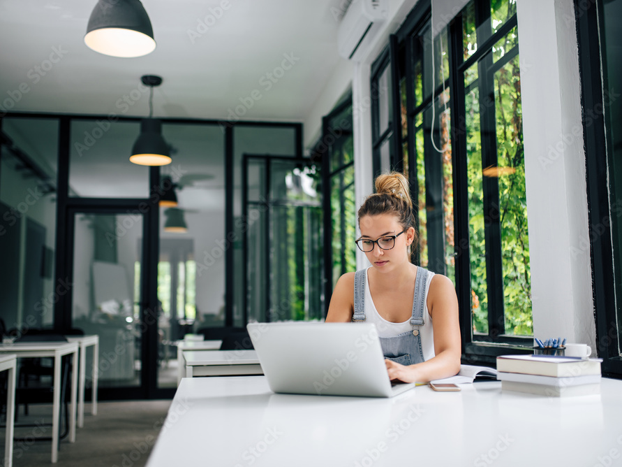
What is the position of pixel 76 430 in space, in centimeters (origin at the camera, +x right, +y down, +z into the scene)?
(-190, 160, 444)

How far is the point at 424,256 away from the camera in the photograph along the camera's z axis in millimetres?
3234

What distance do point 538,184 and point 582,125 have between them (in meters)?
0.22

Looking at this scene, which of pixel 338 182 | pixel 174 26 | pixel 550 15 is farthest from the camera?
pixel 338 182

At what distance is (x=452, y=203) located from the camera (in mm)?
2849

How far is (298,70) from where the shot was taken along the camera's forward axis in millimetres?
5131

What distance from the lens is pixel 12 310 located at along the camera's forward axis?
5.84 m

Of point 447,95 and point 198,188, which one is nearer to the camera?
point 447,95

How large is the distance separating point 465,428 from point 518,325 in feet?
4.65

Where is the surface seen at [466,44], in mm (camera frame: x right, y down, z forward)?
(754, -915, 2699)

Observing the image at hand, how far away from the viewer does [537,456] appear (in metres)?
0.76

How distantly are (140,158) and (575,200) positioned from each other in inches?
164

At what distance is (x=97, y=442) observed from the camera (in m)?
4.02

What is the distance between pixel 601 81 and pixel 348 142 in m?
3.36

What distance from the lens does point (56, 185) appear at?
6.04 metres

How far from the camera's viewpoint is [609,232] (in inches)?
65.3

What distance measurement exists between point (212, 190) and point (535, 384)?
5.41 meters

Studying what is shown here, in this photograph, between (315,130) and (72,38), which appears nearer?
(72,38)

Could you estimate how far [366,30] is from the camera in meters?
3.74

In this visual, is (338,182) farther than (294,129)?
No

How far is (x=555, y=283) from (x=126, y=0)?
2.51 metres

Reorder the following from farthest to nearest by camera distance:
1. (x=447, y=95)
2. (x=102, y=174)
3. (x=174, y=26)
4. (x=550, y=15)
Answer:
(x=102, y=174)
(x=174, y=26)
(x=447, y=95)
(x=550, y=15)

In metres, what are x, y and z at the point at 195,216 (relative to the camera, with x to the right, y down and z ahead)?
(-1.32, -0.19, 6.26)
